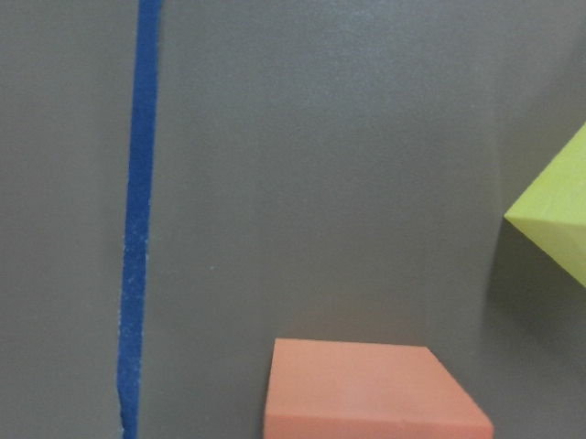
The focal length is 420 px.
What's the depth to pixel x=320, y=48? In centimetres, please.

Roughly 16.8 centimetres.

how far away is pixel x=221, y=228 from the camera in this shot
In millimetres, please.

Roughly 173 millimetres.

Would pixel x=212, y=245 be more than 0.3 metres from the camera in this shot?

No.

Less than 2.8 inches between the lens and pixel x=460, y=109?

No.

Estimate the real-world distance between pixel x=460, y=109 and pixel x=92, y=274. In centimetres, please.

Roughly 16.4 centimetres.

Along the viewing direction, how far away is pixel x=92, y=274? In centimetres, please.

Roughly 17.5 centimetres.

